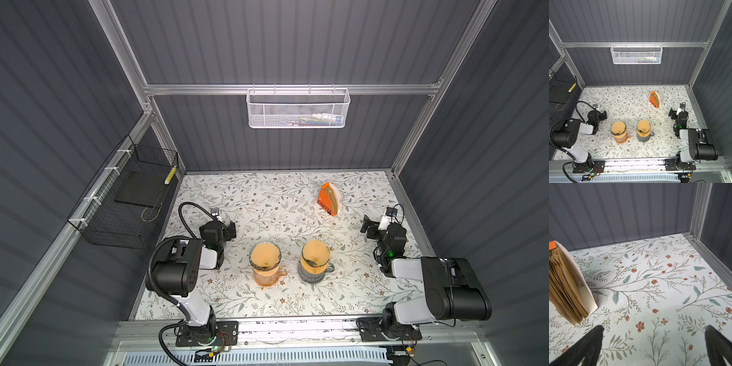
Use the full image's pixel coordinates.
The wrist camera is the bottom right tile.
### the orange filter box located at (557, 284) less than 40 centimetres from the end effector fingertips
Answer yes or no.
Yes

